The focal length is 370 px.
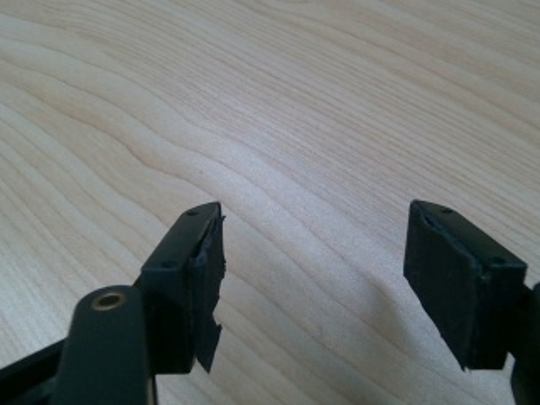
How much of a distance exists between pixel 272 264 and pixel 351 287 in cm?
2.8

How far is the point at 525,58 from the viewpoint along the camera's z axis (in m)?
0.166

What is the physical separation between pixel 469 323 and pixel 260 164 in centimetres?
9.8

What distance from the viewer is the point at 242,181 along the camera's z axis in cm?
14.5

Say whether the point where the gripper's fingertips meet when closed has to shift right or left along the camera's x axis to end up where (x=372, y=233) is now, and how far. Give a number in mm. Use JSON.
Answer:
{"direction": "right", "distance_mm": 23}

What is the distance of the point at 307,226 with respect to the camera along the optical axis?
0.434 ft

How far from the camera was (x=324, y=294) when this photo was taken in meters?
0.120

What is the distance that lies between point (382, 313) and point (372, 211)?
1.44 inches

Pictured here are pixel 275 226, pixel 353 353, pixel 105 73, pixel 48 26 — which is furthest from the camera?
pixel 48 26

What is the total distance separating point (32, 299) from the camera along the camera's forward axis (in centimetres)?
12.7

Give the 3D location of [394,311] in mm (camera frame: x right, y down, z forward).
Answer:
(40, 35, 115)

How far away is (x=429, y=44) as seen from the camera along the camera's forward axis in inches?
6.90

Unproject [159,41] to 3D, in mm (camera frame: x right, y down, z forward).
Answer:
(-57, -84, 193)

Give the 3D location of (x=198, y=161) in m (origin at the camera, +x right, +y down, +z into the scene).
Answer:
(-0.029, -0.017, 0.151)

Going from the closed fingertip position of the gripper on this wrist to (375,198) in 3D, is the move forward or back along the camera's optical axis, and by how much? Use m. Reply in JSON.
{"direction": "forward", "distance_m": 0.024}

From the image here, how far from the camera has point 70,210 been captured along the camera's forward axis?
14.4 cm

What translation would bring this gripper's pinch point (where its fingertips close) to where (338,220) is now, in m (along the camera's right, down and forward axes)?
(0.012, 0.000, 0.021)

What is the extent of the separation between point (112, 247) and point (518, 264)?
0.407ft

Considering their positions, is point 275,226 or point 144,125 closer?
point 275,226

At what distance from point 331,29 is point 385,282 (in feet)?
0.438

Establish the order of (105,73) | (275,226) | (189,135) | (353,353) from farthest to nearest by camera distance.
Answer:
1. (105,73)
2. (189,135)
3. (275,226)
4. (353,353)

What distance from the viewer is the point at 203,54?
185mm

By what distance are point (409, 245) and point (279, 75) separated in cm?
11.1

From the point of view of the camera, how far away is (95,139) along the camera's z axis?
0.531 feet

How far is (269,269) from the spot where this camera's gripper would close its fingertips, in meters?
0.025

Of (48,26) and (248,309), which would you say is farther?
(48,26)

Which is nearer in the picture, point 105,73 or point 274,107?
point 274,107
